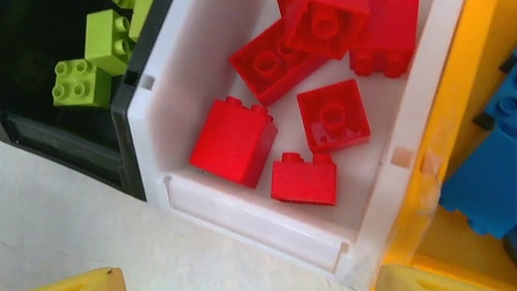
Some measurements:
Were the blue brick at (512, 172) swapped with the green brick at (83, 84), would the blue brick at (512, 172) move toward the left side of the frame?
yes
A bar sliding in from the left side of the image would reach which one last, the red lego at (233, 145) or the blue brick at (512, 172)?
the blue brick
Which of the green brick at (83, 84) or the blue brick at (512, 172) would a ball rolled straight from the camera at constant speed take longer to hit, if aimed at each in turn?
the green brick
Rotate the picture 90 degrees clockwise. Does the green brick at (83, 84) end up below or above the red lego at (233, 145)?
above
